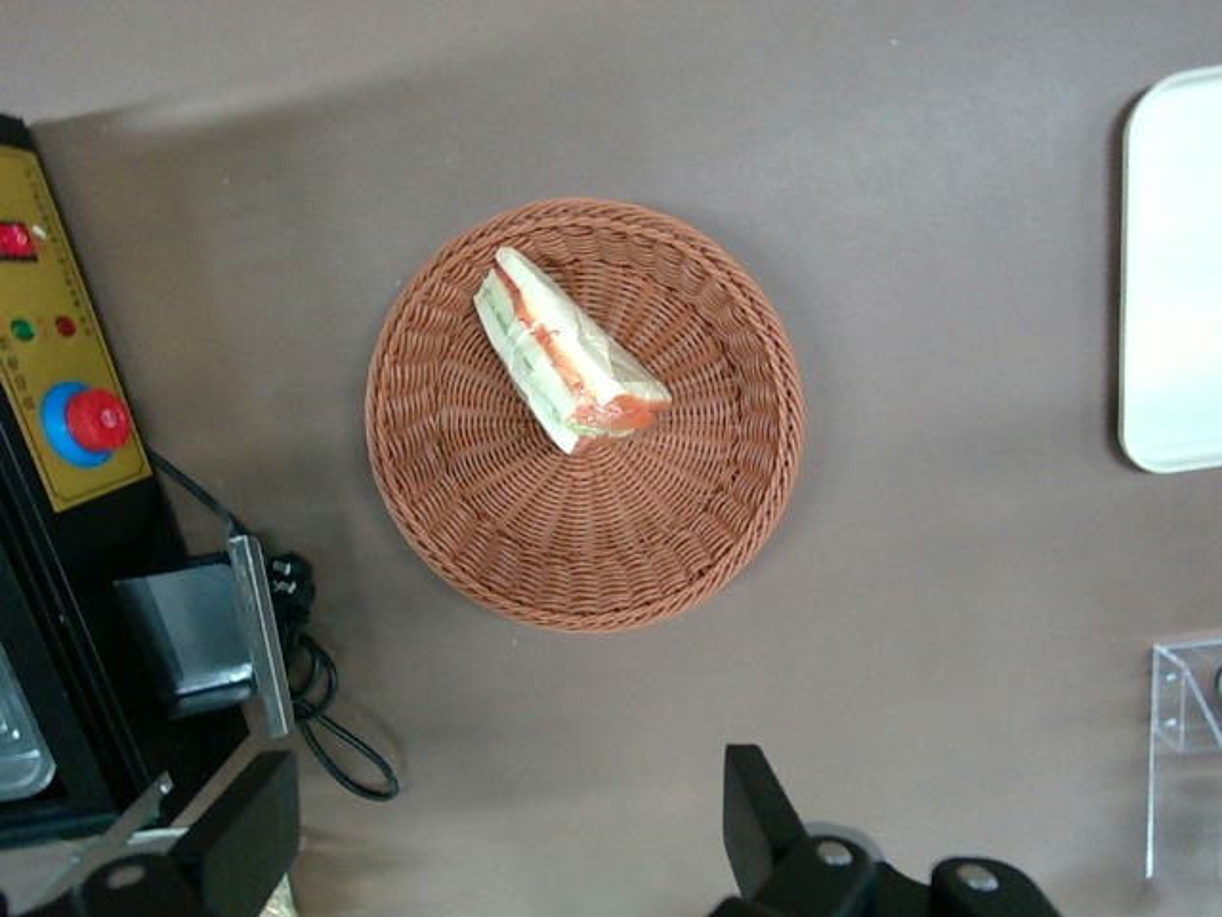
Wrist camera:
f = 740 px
Do you know how wide the basket is?
a: 148 mm
b: 291 mm
b: 291 mm

